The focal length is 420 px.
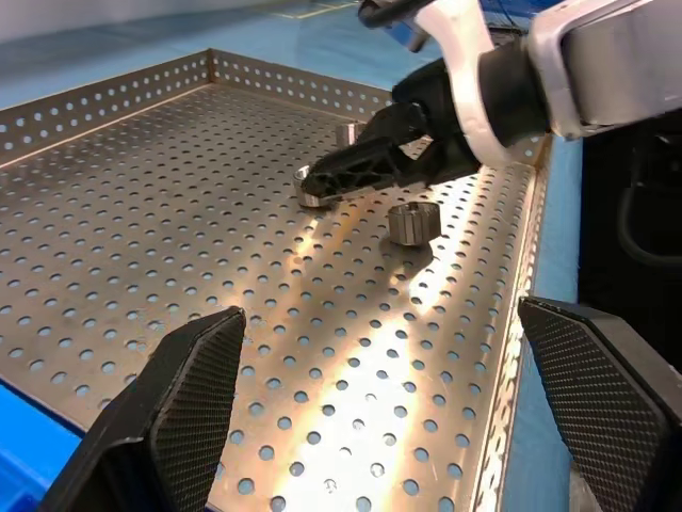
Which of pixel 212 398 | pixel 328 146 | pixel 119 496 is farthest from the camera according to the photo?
pixel 328 146

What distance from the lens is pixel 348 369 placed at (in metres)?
0.206

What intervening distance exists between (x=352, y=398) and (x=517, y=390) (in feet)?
0.240

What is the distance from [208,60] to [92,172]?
0.721 ft

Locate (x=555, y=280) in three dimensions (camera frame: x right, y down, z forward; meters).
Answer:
(0.136, 0.014, 0.266)

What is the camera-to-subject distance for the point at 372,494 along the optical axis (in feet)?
0.535

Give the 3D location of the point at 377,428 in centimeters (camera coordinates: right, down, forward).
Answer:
(1.6, 7.5, 18.4)

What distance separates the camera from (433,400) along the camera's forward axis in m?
0.197

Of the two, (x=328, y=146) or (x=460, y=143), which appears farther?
(x=328, y=146)

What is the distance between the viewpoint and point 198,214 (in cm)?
29.0

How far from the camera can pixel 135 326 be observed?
213 millimetres

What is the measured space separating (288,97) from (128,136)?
17.3cm

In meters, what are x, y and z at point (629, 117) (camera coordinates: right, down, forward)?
(0.118, -0.058, 0.170)

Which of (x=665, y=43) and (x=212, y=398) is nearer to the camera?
(x=212, y=398)

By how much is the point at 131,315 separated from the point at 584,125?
0.780ft

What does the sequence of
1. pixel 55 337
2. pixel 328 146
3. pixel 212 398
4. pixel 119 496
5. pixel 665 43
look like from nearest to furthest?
pixel 119 496 < pixel 212 398 < pixel 665 43 < pixel 55 337 < pixel 328 146

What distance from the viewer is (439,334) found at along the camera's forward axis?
227 mm

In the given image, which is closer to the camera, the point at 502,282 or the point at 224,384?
the point at 224,384

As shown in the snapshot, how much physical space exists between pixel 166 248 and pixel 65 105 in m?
0.178

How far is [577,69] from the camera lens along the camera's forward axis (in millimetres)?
171

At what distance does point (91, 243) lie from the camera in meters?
0.254

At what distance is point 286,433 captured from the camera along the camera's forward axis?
0.179 m

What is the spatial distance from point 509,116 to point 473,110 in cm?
1.7
